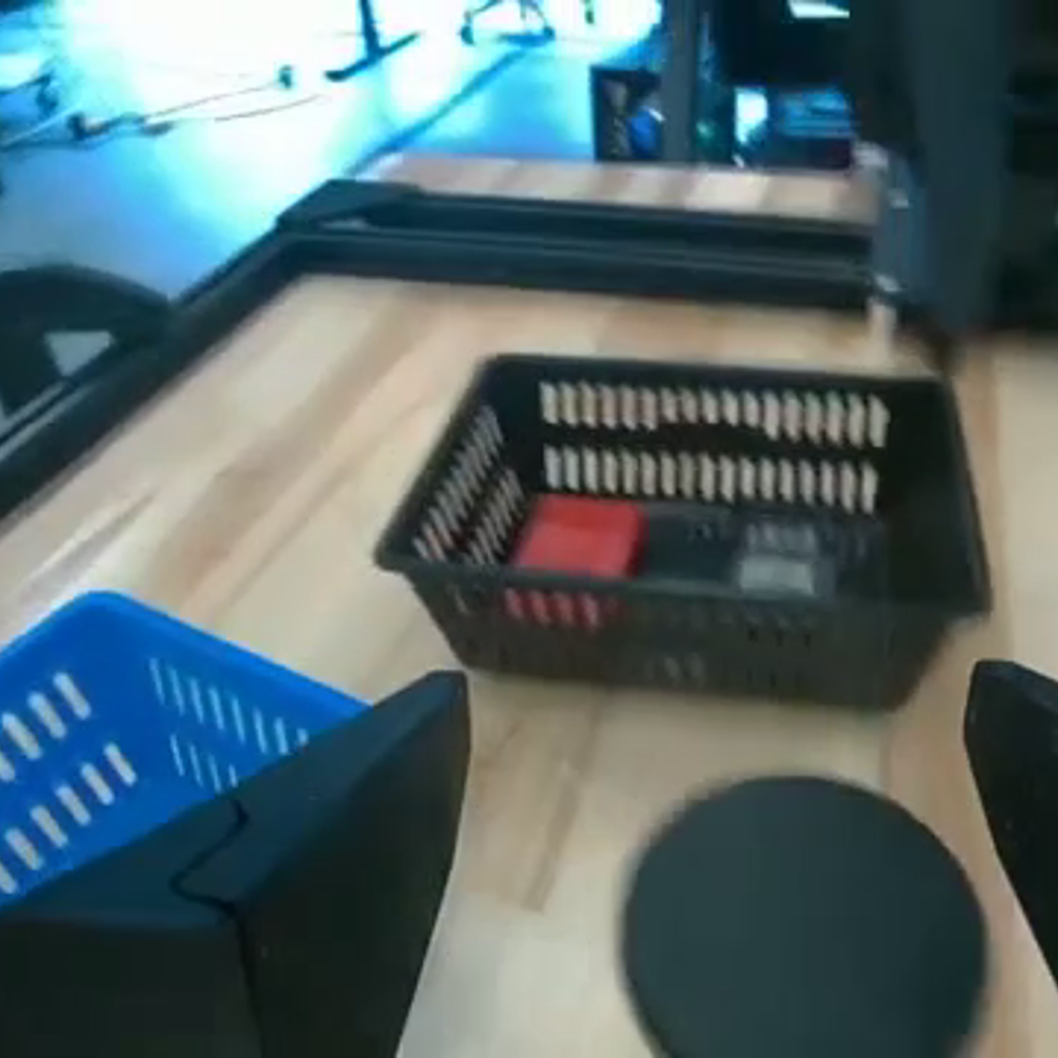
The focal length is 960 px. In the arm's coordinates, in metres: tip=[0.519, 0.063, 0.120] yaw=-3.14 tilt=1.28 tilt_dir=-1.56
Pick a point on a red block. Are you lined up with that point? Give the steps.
Red block: pixel (574, 542)
Spot straight below the gripper: (729, 850)
Offset right in the picture ≈ -0.038 m
Offset up in the picture ≈ 0.168 m
Picture right, in the arm's axes = (cos(yaw), sin(yaw)) = (cos(-3.14), sin(-3.14)) = (-1.000, -0.002)
Picture up, in the arm's axes = (-sin(yaw), cos(yaw)) = (0.002, -1.000)
Move = offset right × picture right + offset up × picture up = -0.038 × (-1.000, -0.002) + 0.168 × (0.002, -1.000) = (0.038, -0.168) m
Goal = tip + move = (0.519, 0.063) + (0.038, -0.168) = (0.557, -0.105) m
Length of the move = √(0.038² + (-0.168)²) = 0.172 m
Lined up (within 0.02 m)? 0.172 ≥ 0.02, so no
